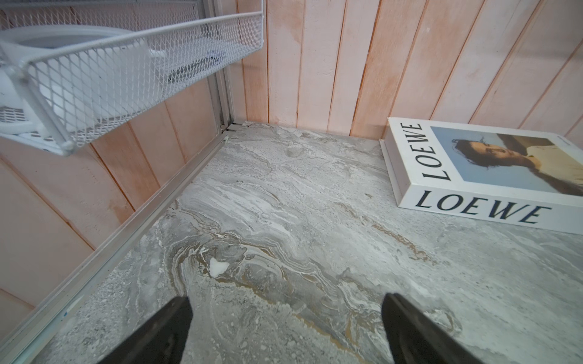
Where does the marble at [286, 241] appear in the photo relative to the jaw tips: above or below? The marble at [286, 241] appears above the jaw tips in the photo.
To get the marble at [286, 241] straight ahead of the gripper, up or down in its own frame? Move down.
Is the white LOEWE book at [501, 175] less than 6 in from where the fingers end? no
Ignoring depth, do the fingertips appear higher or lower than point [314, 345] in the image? The fingertips are higher in the image.
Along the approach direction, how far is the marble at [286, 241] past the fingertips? Around 117 mm to go.
